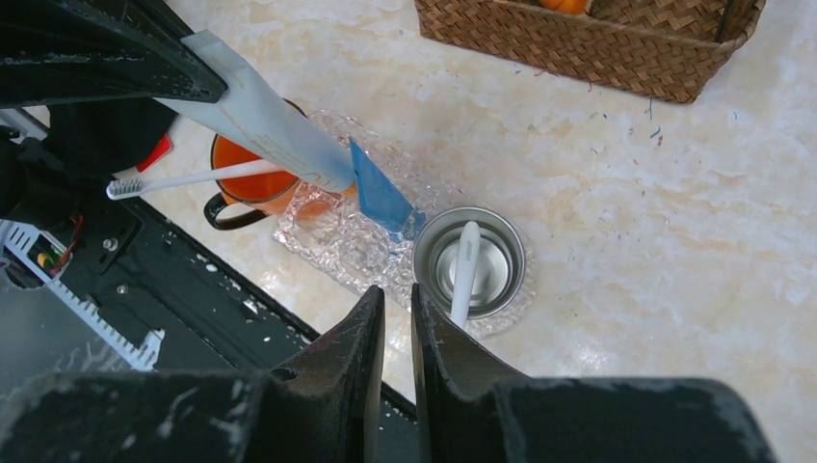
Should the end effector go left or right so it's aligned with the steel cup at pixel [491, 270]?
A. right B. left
A

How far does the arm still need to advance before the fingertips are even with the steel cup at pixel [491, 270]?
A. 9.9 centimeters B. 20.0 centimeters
A

